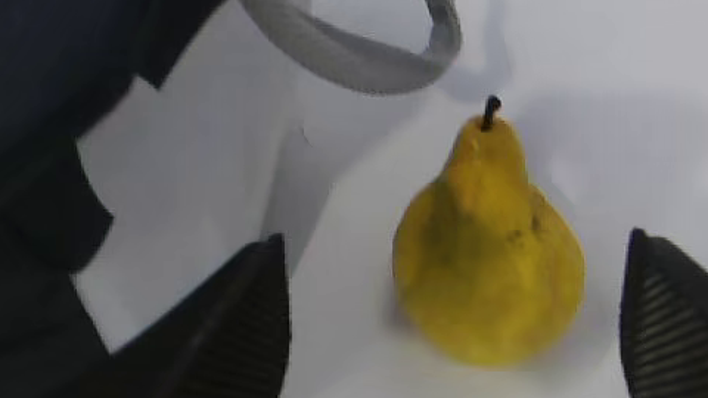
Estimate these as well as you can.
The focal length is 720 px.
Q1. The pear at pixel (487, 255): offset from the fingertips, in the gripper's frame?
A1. 0.013 m right / 0.063 m down / 0.101 m forward

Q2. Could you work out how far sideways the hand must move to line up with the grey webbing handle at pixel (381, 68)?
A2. 0.018 m left

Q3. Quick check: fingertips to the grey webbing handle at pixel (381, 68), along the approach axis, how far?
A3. 0.093 m

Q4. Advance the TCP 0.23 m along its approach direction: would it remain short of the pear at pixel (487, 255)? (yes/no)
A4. no

